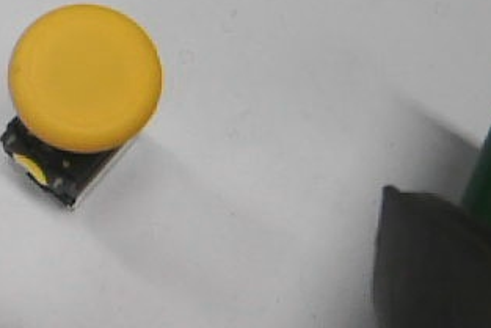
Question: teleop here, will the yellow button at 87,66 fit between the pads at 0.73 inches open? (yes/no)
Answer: no

